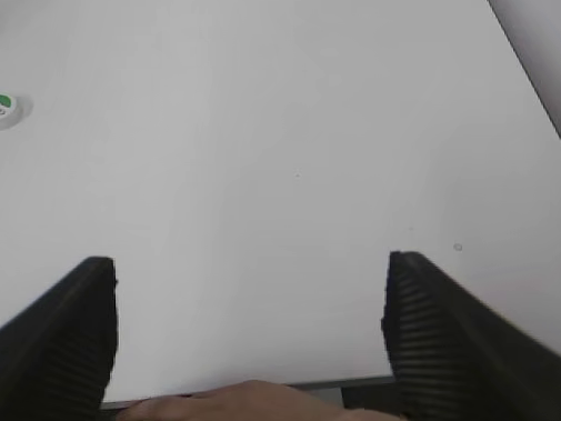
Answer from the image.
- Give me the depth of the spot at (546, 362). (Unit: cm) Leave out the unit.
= 8.0
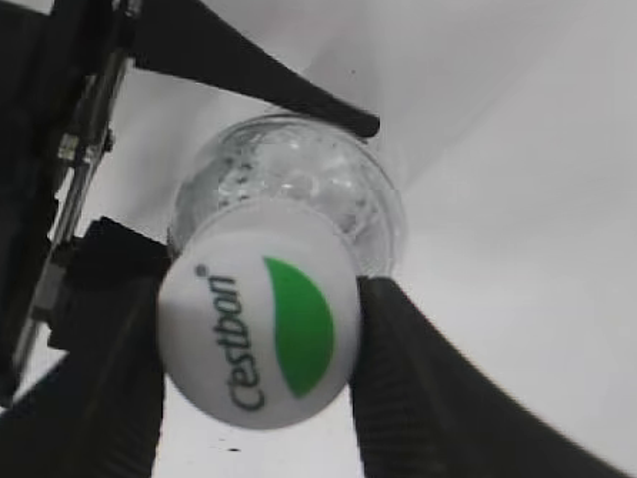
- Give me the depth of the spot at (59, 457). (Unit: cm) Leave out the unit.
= 7.0
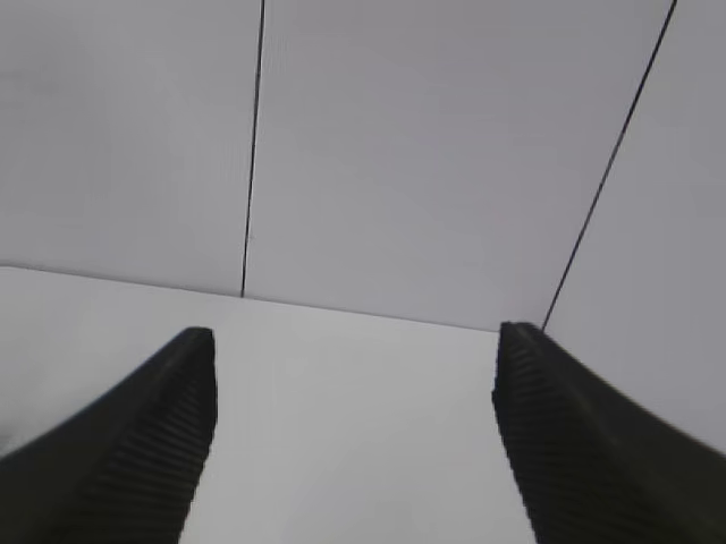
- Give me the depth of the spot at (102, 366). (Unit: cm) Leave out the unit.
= 56.8
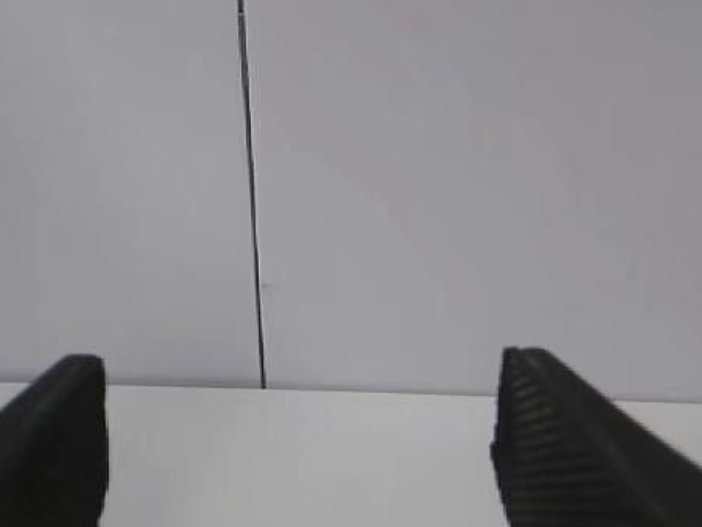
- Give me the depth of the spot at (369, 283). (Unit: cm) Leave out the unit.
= 53.6
